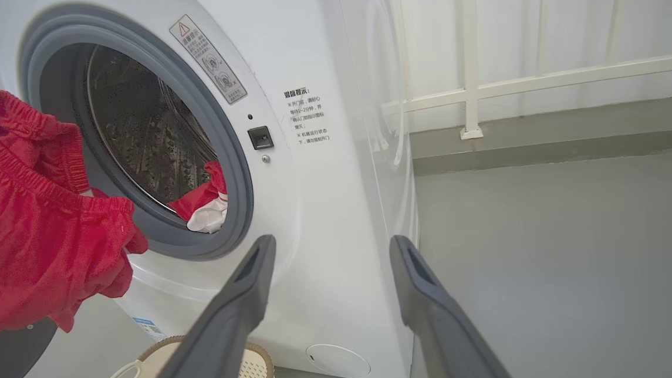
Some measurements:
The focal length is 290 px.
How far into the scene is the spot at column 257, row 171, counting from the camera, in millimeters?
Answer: approx. 313mm
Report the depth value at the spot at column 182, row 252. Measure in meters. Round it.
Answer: approx. 0.43m
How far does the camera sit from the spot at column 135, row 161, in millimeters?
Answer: approx. 510mm
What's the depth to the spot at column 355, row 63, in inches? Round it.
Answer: approx. 10in
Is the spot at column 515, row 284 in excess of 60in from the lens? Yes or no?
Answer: no
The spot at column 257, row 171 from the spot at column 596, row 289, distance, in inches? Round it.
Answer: approx. 26in
